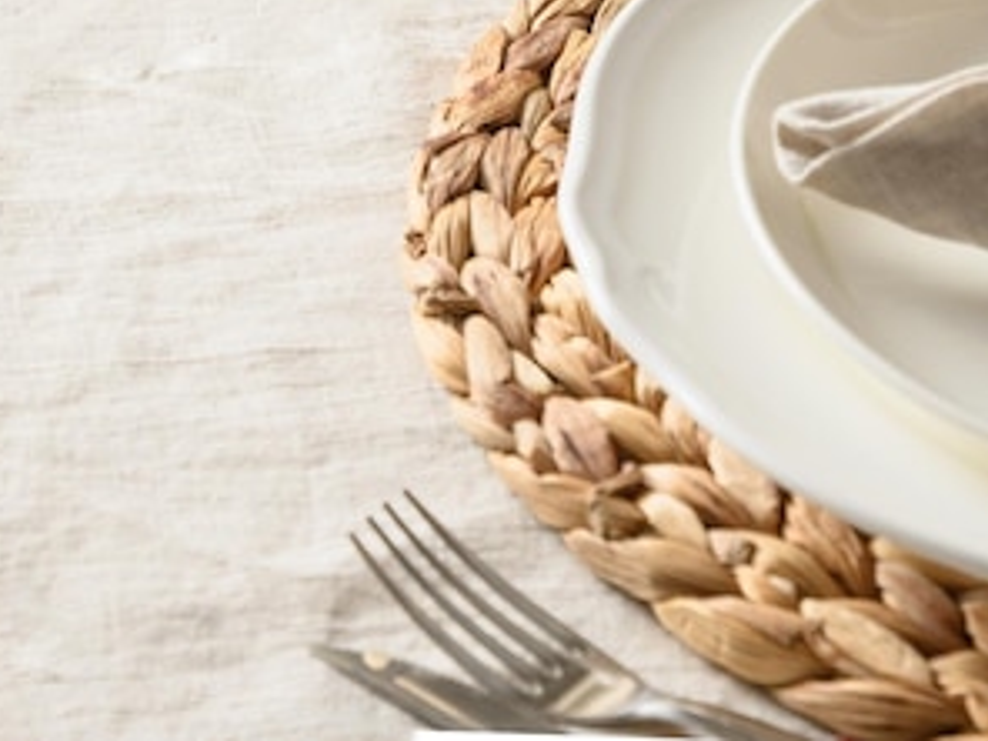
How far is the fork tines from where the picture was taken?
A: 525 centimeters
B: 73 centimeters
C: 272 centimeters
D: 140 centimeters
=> B
